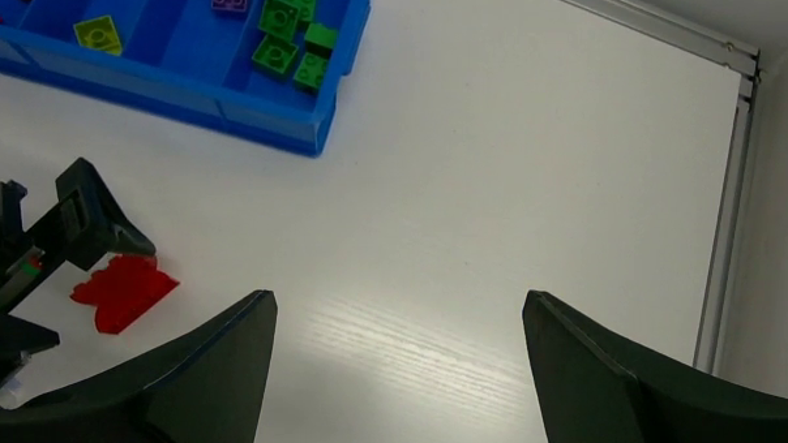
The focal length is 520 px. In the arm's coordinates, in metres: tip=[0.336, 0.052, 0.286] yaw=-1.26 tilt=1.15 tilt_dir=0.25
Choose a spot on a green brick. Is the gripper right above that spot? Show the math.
Green brick: pixel (278, 21)
Spot straight below the gripper: (359, 350)
Offset right in the picture ~ -0.080 m
Offset up in the picture ~ 0.290 m
Picture right, in the arm's axes = (cos(yaw), sin(yaw)) = (cos(-1.26), sin(-1.26)) = (0.306, -0.952)
Picture up, in the arm's axes = (-sin(yaw), cos(yaw)) = (0.952, 0.306)
Move = offset right * picture right + offset up * picture up = -0.080 * (0.306, -0.952) + 0.290 * (0.952, 0.306) = (0.252, 0.165) m
New position = tip + move = (0.336, 0.052) + (0.252, 0.165) = (0.588, 0.217) m
Distance to move = sqrt(0.252**2 + 0.165**2) = 0.301 m
Lined up (within 0.02 m)? 0.301 >= 0.02, so no
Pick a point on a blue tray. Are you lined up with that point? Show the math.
Blue tray: pixel (168, 47)
Spot straight below the gripper: (359, 350)
Offset right in the picture ~ -0.183 m
Offset up in the picture ~ 0.274 m
Picture right, in the arm's axes = (cos(yaw), sin(yaw)) = (cos(-1.26), sin(-1.26)) = (0.306, -0.952)
Picture up, in the arm's axes = (-sin(yaw), cos(yaw)) = (0.952, 0.306)
Move = offset right * picture right + offset up * picture up = -0.183 * (0.306, -0.952) + 0.274 * (0.952, 0.306) = (0.205, 0.258) m
New position = tip + move = (0.336, 0.052) + (0.205, 0.258) = (0.541, 0.310) m
Distance to move = sqrt(0.205**2 + 0.258**2) = 0.330 m
Lined up (within 0.02 m)? 0.330 >= 0.02, so no
